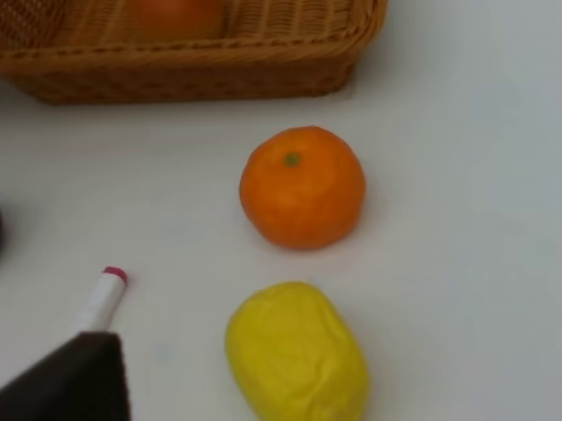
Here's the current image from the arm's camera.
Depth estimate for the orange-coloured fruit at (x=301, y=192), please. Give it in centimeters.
In camera coordinates, the orange-coloured fruit at (x=301, y=192) has a depth of 41.5 cm.
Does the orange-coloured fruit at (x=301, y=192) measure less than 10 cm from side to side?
Yep
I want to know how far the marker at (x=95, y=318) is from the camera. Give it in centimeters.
Relative to the camera, the marker at (x=95, y=318) sits at a depth of 42.3 cm.
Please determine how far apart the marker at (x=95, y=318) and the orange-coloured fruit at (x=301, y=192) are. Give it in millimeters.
The segment joining the marker at (x=95, y=318) and the orange-coloured fruit at (x=301, y=192) has a length of 133 mm.
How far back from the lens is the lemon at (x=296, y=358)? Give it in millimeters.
The z-distance from the camera to the lemon at (x=296, y=358) is 347 mm.
